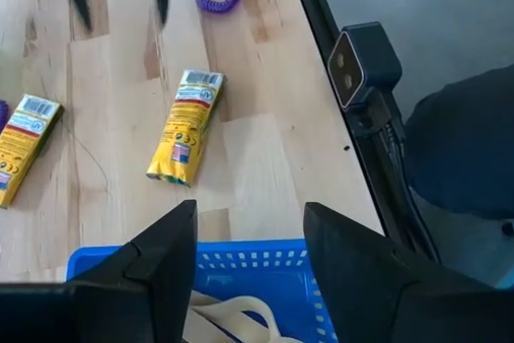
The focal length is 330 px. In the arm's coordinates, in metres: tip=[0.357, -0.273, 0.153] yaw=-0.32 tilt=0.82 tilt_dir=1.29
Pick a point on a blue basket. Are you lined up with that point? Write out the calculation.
Blue basket: pixel (261, 268)
Going straight down, the gripper lands at: (243, 275)
Error right in the image ~ 0.011 m
Error up in the image ~ 0.004 m
Image right, in the arm's axes = (cos(yaw), sin(yaw)) = (cos(-0.32), sin(-0.32)) = (0.949, -0.315)
Image up, in the arm's axes = (-sin(yaw), cos(yaw)) = (0.315, 0.949)
Move = error right * image right + error up * image up = 0.011 * (0.949, -0.315) + 0.004 * (0.315, 0.949) = (0.012, 0.000) m
New position = tip + move = (0.357, -0.273) + (0.012, 0.000) = (0.369, -0.273) m
Length of the move = sqrt(0.012**2 + 0.000**2) = 0.012 m
Lined up (within 0.02 m)? 0.012 < 0.02, so yes
